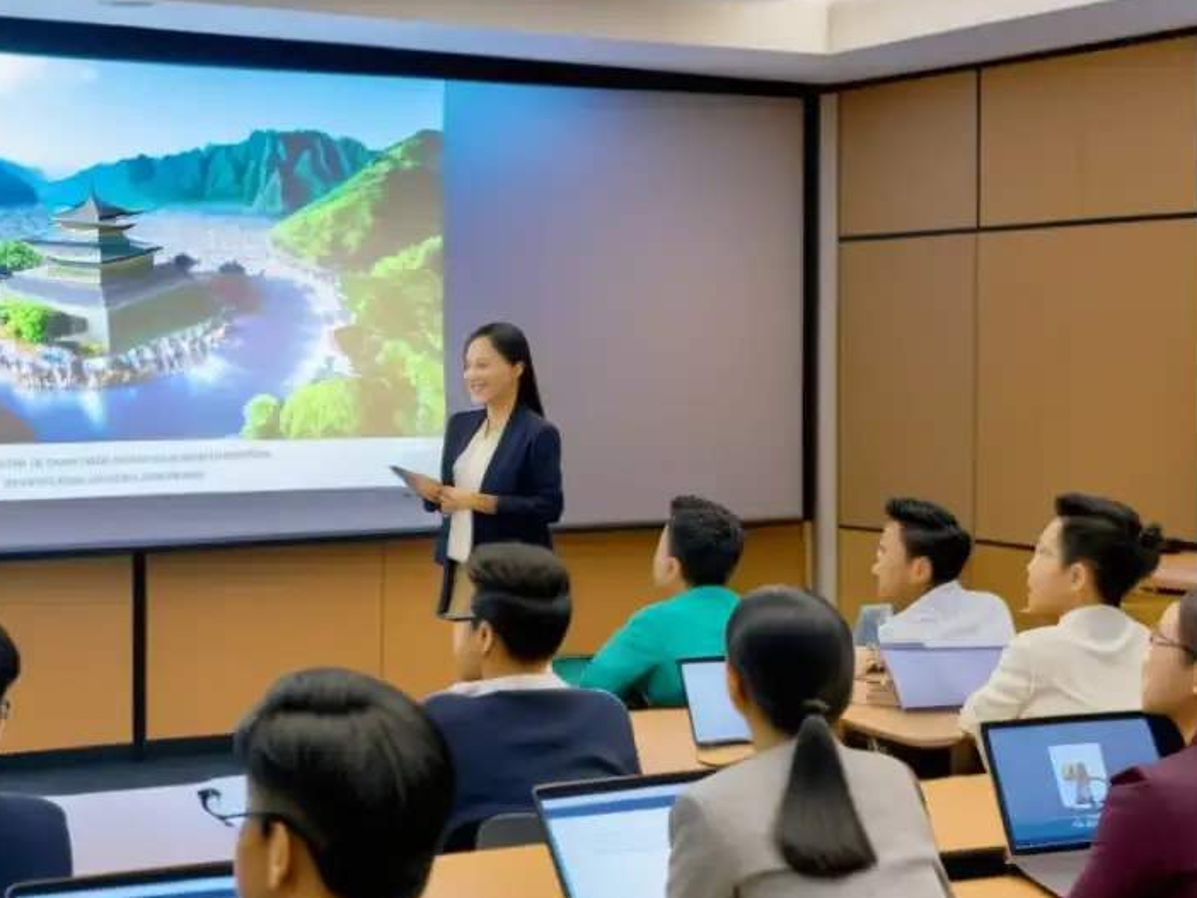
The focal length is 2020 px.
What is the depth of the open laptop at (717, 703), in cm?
444.1
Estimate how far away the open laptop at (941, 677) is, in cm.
496.1
